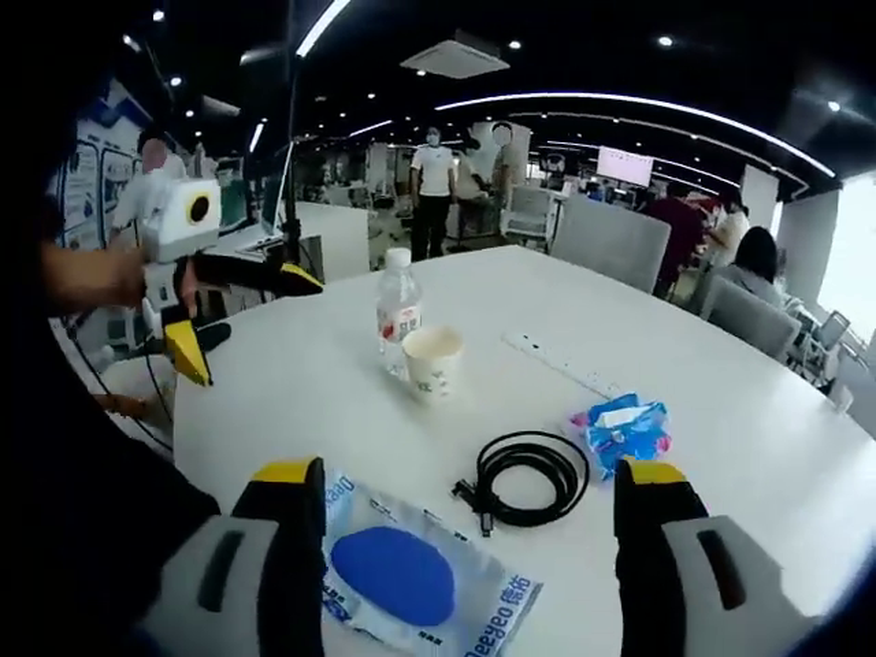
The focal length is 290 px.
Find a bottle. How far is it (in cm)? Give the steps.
Location: (400, 297)
Opposite edges: (378, 312), (420, 312)
Size in pixels = 420 − 378 = 42 px
Actual size ≈ 5.5 cm
Depth = focal length × actual size ÷ size in pixels = 290 × 5.5 ÷ 42 = 38.0 cm
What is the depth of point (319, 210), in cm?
219.6
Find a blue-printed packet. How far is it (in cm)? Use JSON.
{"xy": [360, 507], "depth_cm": 22.8}
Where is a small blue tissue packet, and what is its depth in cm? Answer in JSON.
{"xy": [622, 427], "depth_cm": 29.8}
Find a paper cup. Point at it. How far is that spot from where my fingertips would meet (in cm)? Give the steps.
Where the fingertips would meet: pixel (487, 452), depth ≈ 12.8 cm
Paper cup: pixel (433, 348), depth ≈ 35.4 cm
Forward = object depth − fingertip depth = 35.4 − 12.8 = 22.6 cm
Right of the fingertips ≈ -4.8 cm
Down from the fingertips ≈ -3.8 cm
Distance = √(forward² + right² + down²) = √(22.6² + (-4.8)² + (-3.8)²) = 23.4 cm
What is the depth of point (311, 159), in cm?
408.0
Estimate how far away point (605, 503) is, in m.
0.252
